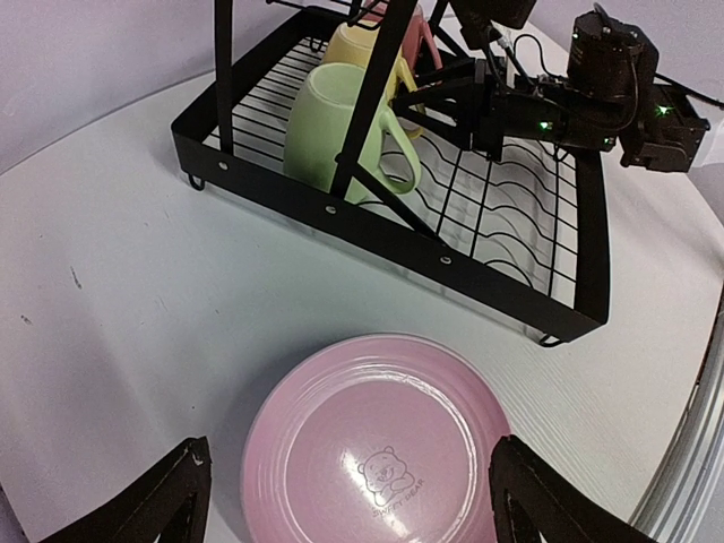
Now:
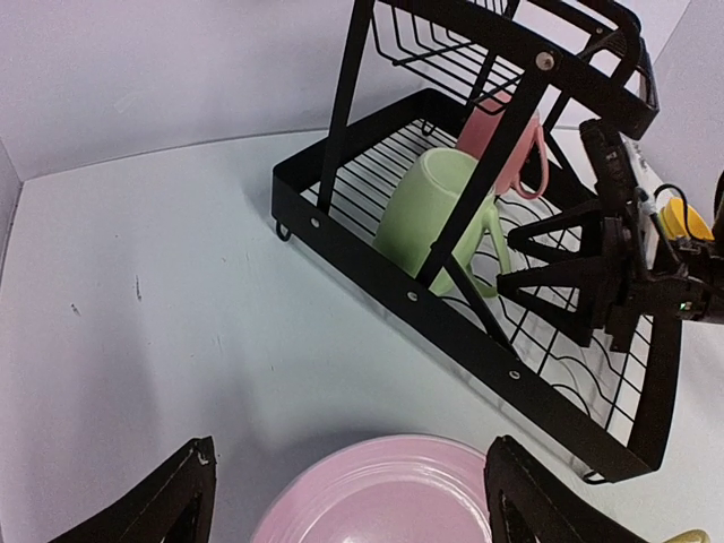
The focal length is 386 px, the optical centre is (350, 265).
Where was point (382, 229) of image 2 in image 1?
[288, 154]
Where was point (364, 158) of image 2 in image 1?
[258, 90]
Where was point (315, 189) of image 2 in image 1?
[216, 133]
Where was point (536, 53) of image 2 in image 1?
out of view
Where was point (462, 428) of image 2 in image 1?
[408, 320]
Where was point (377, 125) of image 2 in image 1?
[263, 54]
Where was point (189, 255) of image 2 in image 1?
[113, 229]
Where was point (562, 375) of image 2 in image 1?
[496, 250]
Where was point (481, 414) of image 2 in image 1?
[424, 304]
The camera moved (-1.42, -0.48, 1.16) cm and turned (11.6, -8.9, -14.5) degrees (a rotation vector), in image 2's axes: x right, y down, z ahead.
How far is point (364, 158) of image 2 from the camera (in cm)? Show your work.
In image 1: (258, 90)
Lens distortion: too large to triangulate
Depth by eye ≈ 43.5 cm
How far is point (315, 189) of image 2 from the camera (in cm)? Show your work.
In image 1: (216, 133)
Lens distortion: too large to triangulate
Depth by eye ≈ 37.9 cm
